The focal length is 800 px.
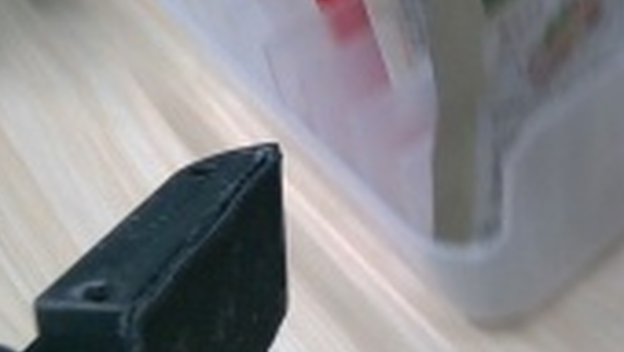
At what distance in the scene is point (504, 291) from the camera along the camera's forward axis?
0.224 meters

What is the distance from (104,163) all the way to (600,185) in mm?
211

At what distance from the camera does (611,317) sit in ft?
0.770

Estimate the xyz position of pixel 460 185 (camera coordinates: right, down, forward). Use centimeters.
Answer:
(3.6, 0.2, 19.0)

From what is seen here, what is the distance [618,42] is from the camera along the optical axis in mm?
193

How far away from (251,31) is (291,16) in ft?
0.182

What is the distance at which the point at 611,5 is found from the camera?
178 millimetres

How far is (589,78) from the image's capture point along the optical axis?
0.188m

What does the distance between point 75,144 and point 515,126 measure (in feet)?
0.759

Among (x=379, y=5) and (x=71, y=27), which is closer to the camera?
(x=379, y=5)

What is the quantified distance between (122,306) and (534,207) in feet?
0.486

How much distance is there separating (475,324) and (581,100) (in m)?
0.093

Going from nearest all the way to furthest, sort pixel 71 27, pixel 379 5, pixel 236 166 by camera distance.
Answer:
pixel 236 166 < pixel 379 5 < pixel 71 27

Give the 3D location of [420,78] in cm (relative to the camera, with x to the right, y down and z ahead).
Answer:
(3.3, -2.9, 24.0)

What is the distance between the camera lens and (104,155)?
354mm

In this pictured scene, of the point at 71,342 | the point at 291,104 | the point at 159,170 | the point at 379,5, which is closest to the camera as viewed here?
the point at 71,342

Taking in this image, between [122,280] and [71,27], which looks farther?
[71,27]

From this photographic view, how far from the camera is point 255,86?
0.914ft

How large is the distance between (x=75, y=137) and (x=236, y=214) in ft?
0.971

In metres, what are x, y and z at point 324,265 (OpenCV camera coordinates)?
(0.006, 0.031, 0.281)

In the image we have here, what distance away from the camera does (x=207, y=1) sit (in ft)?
1.088

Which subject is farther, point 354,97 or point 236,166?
point 354,97

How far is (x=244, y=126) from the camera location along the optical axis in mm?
340
